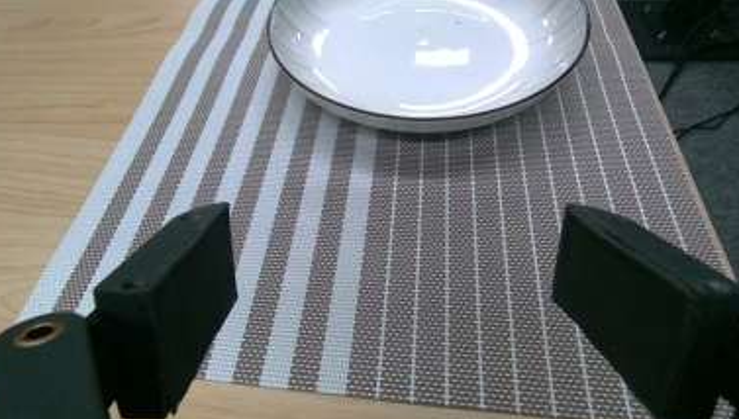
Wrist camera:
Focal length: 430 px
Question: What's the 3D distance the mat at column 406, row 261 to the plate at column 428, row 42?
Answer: Just about 6.1 in.

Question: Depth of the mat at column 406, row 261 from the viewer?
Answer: I'd estimate 7.5 in.

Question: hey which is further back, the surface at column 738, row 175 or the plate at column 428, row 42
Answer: The surface at column 738, row 175 is the more distant one.

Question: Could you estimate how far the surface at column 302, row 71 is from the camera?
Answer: 9.6 in or so.

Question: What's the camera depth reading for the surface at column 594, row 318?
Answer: That's 3.3 in.

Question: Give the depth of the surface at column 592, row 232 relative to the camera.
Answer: Somewhere near 3.2 in.

